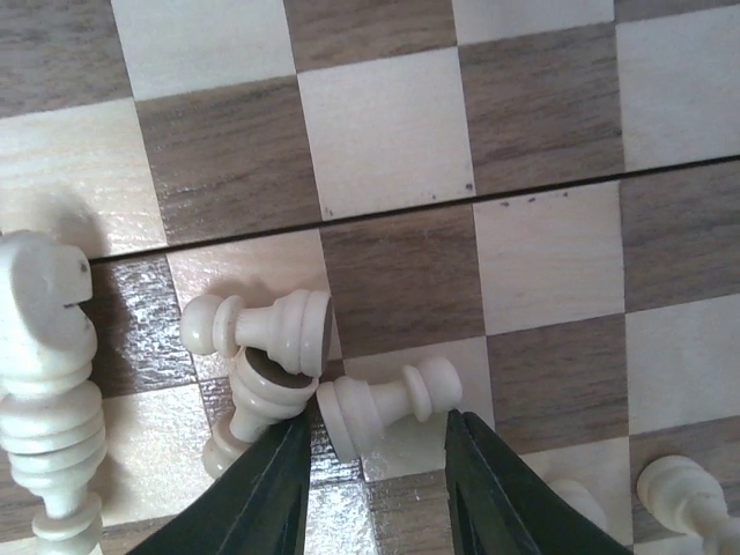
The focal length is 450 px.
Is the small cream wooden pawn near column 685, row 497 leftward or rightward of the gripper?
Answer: Right.
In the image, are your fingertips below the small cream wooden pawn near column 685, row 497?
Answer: No.
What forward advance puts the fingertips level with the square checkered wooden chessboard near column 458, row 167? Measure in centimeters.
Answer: 1.8 centimeters.
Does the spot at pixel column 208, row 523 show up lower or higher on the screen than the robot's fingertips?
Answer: Lower.
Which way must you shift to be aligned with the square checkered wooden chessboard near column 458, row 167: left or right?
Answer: Right.
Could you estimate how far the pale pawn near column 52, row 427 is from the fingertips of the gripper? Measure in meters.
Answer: 0.061 meters.
